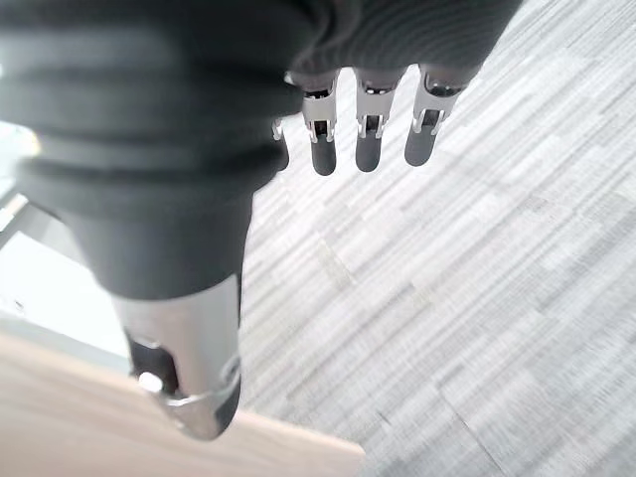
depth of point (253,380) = 85 cm
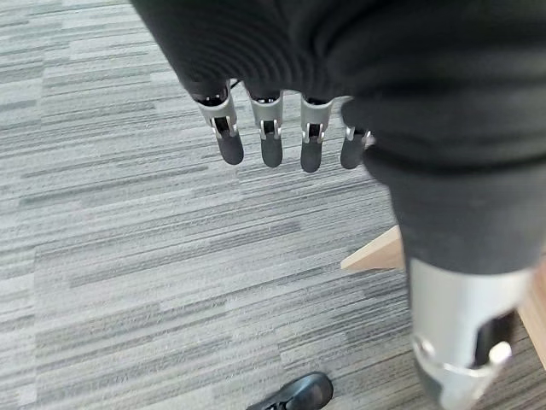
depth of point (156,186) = 62 cm
